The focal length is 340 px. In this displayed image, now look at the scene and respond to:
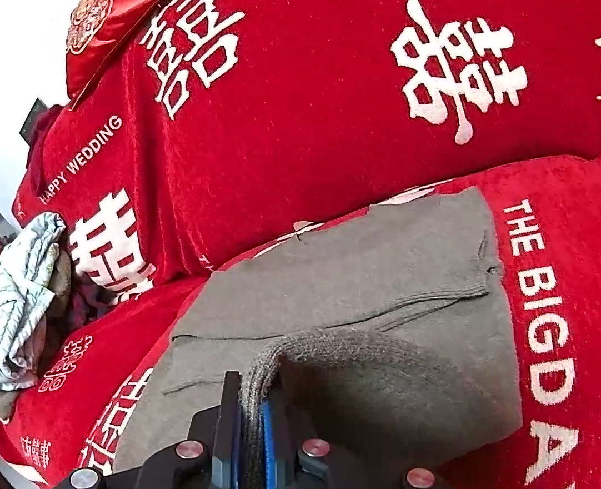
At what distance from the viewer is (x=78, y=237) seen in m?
0.83

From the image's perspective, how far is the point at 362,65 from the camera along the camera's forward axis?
0.42 m

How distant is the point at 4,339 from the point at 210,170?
66.7cm

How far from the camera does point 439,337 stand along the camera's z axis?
23.3cm

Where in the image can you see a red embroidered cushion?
(116, 6)

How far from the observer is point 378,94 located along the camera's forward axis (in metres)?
0.43

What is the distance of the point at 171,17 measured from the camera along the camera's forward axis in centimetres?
50.0

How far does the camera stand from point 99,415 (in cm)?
42.8

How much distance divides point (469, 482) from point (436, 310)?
0.446 ft

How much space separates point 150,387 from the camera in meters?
0.37

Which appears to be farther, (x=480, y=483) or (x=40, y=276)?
(x=40, y=276)

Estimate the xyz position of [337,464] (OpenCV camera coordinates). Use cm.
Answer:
(1.0, 4.8, 6.5)

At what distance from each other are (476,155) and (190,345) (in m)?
0.47

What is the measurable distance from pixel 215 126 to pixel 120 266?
46.9cm

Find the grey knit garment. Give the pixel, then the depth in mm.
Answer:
[369,306], 286 mm

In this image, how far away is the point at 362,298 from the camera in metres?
0.32

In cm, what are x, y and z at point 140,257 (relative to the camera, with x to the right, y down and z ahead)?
(-37.1, 2.2, 73.9)

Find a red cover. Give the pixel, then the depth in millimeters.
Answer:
(313, 84), 459 millimeters

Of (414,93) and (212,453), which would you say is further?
(414,93)

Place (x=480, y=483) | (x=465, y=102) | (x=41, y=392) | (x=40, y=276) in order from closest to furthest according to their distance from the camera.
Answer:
(x=480, y=483) < (x=465, y=102) < (x=41, y=392) < (x=40, y=276)
